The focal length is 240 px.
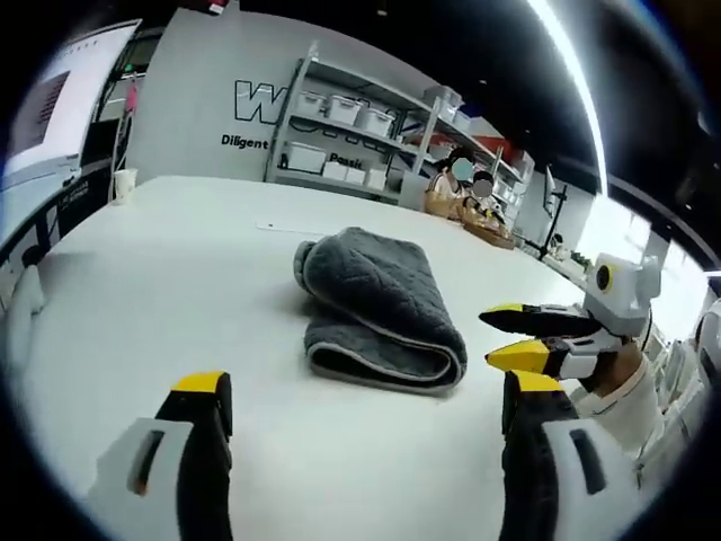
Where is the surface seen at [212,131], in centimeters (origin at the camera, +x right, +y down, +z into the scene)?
(-157.6, -143.6, 177.5)

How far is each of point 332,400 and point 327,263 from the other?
129 mm

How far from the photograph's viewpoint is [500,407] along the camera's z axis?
19.6 centimetres

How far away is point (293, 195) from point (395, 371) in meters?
0.782

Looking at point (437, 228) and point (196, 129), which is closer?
point (437, 228)

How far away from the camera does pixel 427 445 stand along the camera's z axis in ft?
0.483

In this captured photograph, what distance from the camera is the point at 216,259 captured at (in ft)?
0.970

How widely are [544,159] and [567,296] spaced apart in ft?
17.277

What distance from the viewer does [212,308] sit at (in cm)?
21.3

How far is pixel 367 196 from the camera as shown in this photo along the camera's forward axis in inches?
121.05

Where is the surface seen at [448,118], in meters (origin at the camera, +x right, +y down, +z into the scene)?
(1.040, -1.889, 2.410)

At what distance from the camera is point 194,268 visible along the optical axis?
258 mm

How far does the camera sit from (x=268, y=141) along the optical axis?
2.173m

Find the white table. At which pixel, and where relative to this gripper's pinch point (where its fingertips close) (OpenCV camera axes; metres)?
[169,281], offset (-0.235, -0.038, 0.094)

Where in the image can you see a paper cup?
(124, 183)

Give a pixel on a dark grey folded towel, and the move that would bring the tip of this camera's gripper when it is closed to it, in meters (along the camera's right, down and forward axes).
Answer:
[377,304], offset (0.015, -0.017, 0.109)

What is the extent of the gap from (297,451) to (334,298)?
0.149 meters

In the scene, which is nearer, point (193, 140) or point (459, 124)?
point (193, 140)

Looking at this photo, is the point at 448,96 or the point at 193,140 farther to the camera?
the point at 448,96

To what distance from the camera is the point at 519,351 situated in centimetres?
14.2
